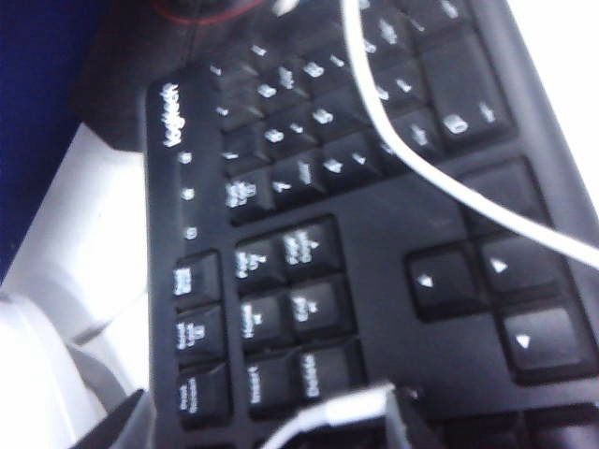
Measure how far the black keyboard at (374, 242) is from the gripper's fingertips.
5.6 cm.
